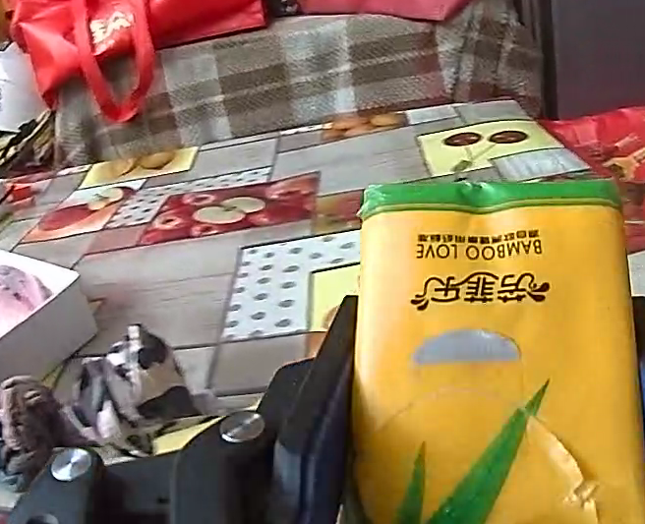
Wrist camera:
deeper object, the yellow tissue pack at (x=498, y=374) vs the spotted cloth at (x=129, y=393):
The spotted cloth
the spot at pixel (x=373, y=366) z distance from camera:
9.9 cm
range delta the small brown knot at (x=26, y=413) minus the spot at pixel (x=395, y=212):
16.0 cm
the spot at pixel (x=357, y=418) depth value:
9.6 cm
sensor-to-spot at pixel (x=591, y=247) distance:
9.7 cm
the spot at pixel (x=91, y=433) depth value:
24.9 cm
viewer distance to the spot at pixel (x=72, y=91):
86.0 cm
